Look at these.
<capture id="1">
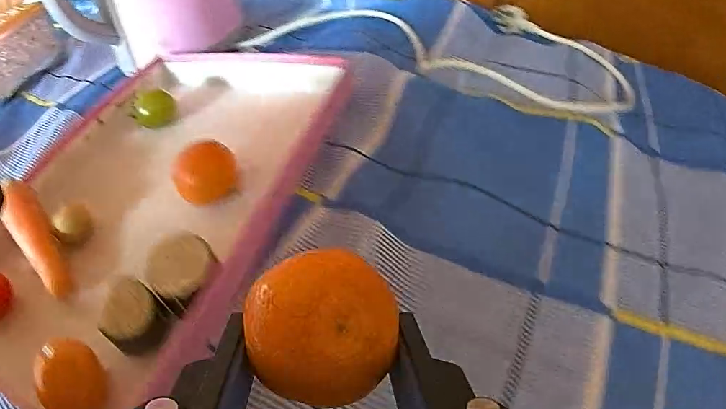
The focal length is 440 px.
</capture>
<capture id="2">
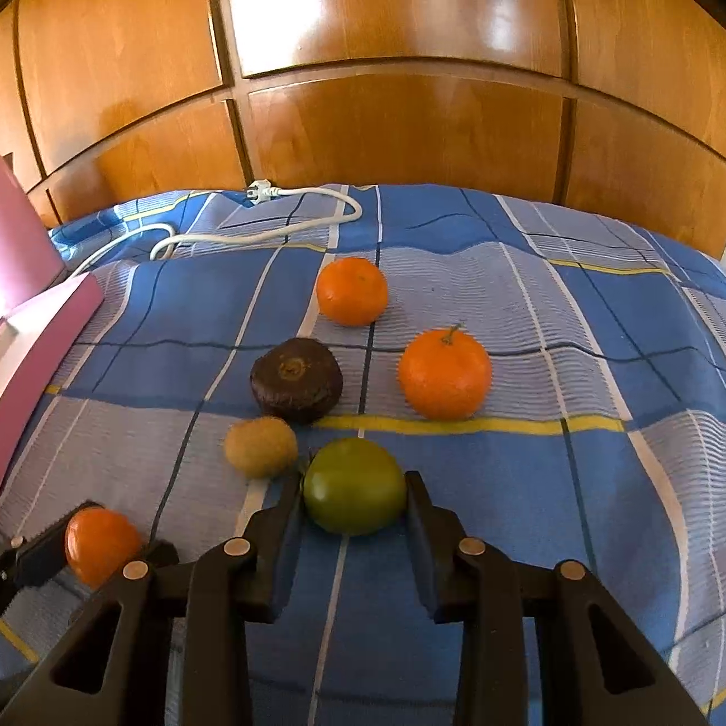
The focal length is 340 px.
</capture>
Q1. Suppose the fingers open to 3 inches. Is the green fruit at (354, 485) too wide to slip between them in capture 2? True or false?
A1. False

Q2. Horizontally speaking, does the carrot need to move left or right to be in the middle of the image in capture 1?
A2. right

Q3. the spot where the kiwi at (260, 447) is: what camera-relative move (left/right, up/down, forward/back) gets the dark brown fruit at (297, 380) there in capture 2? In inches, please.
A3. left: 0.4 / down: 1.0 / back: 0.8

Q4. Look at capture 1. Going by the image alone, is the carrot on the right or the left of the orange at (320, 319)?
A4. left

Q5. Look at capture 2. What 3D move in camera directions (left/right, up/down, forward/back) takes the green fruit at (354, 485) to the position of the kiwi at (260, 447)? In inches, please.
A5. left: 1.3 / up: 0.3 / forward: 0.8

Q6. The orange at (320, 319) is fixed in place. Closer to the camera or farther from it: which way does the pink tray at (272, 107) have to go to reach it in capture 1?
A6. closer

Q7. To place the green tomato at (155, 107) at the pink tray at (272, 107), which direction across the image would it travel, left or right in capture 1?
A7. right

